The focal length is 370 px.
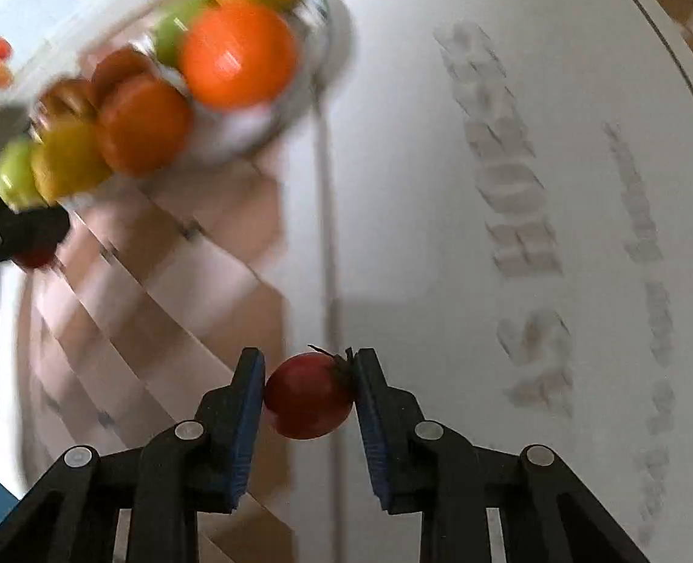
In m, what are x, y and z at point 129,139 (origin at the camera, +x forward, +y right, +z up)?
(0.173, -0.120, 0.079)

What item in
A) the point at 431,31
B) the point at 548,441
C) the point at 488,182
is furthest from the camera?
the point at 431,31

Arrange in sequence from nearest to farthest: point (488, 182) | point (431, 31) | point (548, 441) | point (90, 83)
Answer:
point (548, 441) → point (488, 182) → point (431, 31) → point (90, 83)

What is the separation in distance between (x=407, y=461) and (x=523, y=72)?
0.188m

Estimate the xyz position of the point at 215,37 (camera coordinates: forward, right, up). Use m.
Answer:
(0.146, -0.061, 0.118)

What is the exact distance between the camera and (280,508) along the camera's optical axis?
0.163 metres

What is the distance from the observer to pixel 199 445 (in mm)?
72

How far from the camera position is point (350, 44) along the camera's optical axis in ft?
0.638

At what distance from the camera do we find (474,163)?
0.532ft

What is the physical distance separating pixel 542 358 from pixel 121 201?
0.917 ft

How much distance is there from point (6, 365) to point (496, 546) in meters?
0.454

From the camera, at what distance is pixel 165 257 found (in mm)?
211

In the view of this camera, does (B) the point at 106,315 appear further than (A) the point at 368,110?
Yes

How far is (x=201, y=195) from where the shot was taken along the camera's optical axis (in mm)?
209

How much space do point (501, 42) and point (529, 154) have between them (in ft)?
0.241

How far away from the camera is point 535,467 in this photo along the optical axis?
69 mm

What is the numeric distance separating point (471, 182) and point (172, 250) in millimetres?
172

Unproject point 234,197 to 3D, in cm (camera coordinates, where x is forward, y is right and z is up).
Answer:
(20.1, -6.3, 4.8)

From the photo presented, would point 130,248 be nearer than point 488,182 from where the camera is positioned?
No

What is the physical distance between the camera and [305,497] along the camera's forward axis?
0.527ft

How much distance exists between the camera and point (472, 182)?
6.36 inches

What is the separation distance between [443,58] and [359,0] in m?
0.082

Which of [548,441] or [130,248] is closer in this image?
[548,441]
